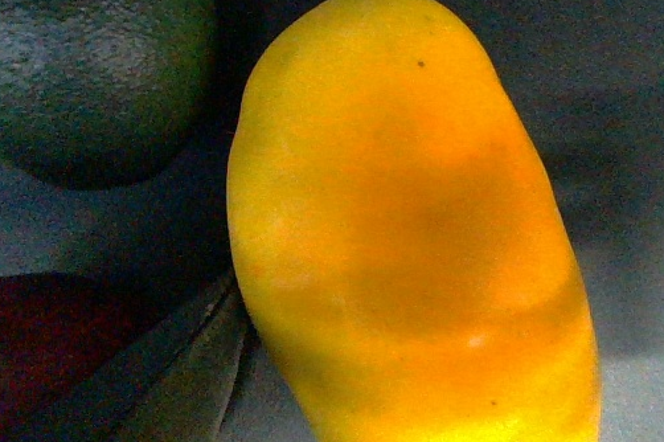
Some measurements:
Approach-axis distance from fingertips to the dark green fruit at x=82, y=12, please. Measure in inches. 0.5 in or so.
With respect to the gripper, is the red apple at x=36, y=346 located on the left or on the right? Pretty sure it's left.
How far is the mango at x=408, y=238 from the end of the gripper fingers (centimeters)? 2.7 cm from the fingertips.
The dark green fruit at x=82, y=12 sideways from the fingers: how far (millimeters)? Looks like 63 mm to the left.
